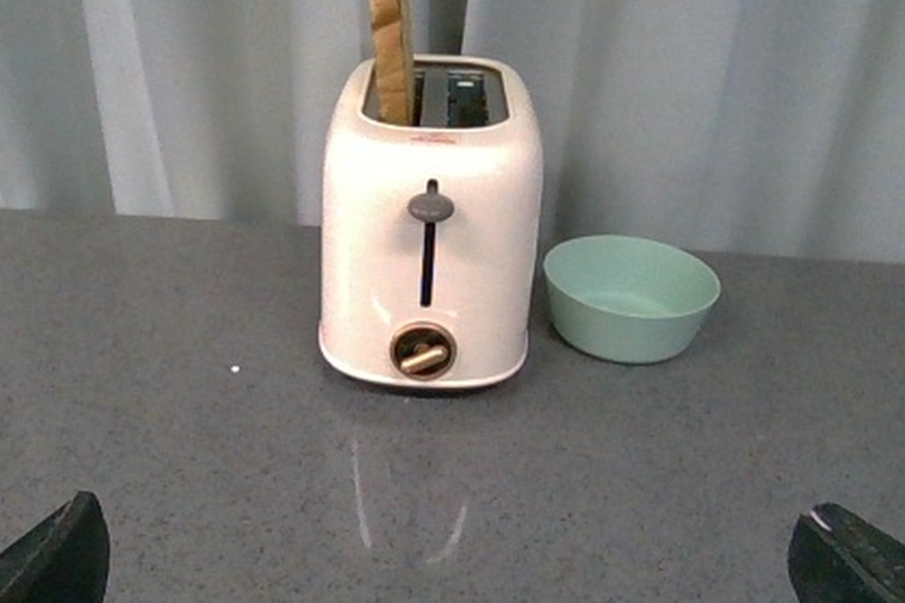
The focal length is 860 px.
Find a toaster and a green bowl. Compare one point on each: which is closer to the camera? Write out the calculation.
Toaster: at (432, 201), depth ≈ 44.4 cm
Green bowl: at (656, 283), depth ≈ 64.0 cm
Compare the depths: 44.4 < 64.0
Answer: toaster
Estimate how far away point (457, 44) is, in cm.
68.9
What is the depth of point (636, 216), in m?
0.735
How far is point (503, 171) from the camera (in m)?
0.464
